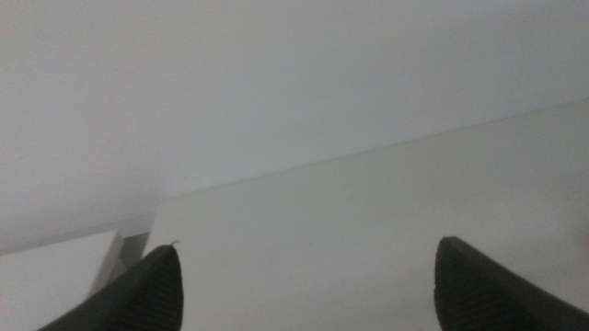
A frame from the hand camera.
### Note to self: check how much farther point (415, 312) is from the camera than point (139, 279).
Approx. 31.2 cm.

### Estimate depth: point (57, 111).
Approx. 61.3 cm.

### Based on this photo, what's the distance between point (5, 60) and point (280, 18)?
Approx. 38.2 cm.

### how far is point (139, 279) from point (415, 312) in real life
Approx. 36.7 cm.

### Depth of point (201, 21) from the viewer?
Approx. 57.9 cm.

